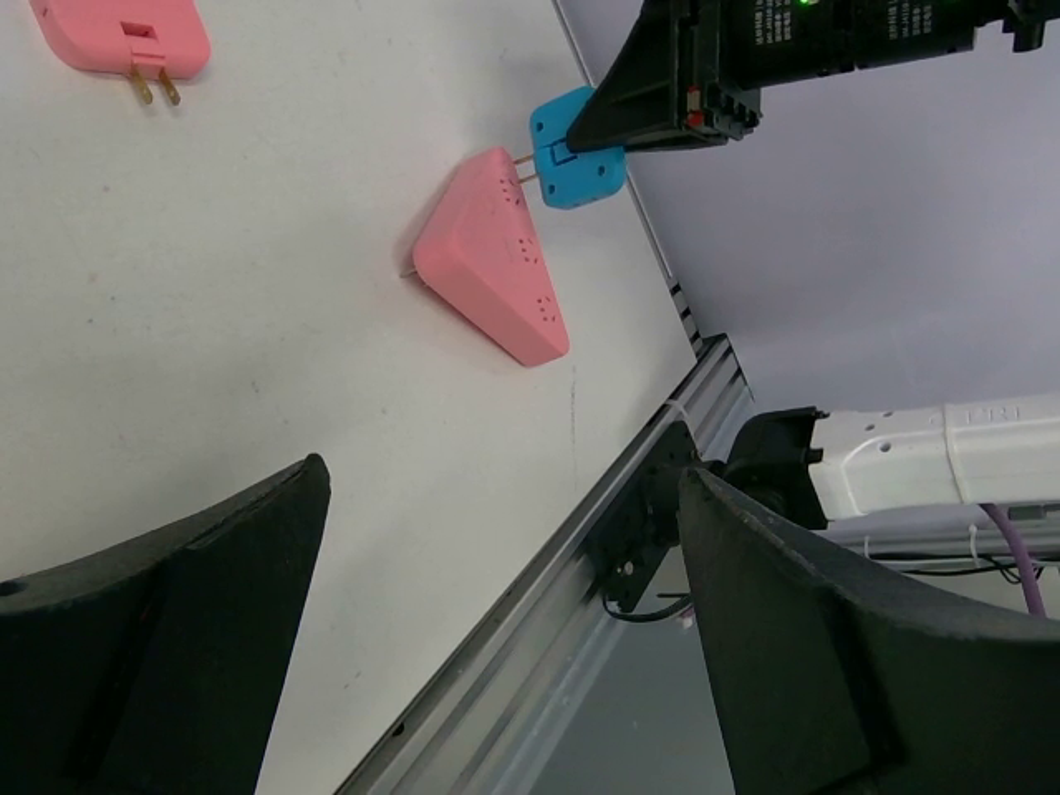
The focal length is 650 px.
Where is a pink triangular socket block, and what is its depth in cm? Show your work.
Position in the image: (476, 255)
Endpoints: (453, 179), (508, 351)
Span in pixels = sqrt((508 - 453)^2 + (351 - 179)^2) = 181 px
Real span ≈ 11.6 cm
Depth = focal length * real span / span in pixels = 650 * 11.6 / 181 = 41.7 cm
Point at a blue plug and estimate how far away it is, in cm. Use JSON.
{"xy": [575, 181], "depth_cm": 39.9}
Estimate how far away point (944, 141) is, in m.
0.57
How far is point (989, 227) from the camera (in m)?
0.58
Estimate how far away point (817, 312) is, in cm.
69.4
